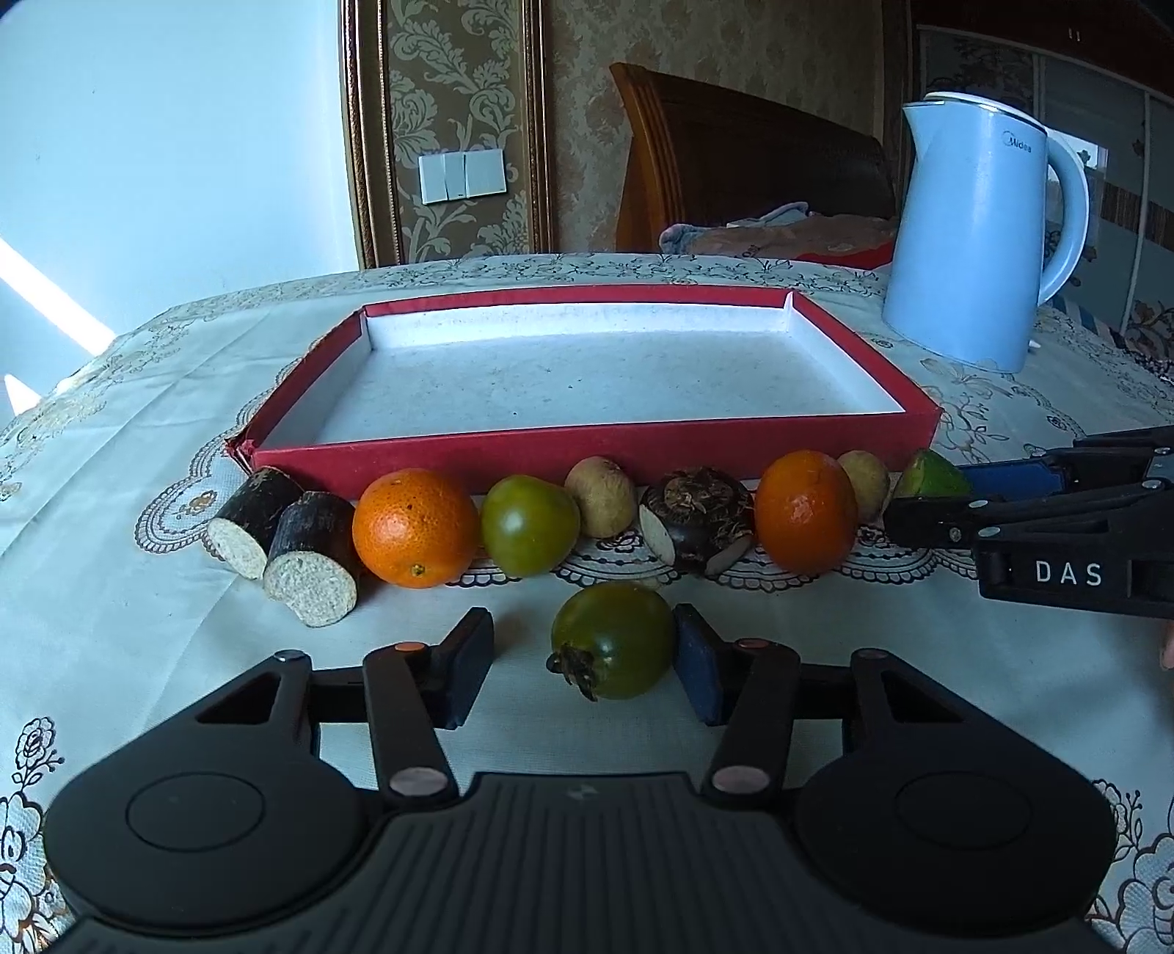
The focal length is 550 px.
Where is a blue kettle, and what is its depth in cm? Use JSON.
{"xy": [980, 235], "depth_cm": 31.5}
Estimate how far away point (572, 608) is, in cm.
13.7
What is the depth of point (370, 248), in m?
0.803
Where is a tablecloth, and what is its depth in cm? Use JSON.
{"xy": [111, 456], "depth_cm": 26.6}
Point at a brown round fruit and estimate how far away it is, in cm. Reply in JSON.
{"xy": [602, 496], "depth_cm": 19.3}
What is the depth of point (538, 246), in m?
1.034
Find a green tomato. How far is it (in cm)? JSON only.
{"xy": [613, 639], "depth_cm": 12.8}
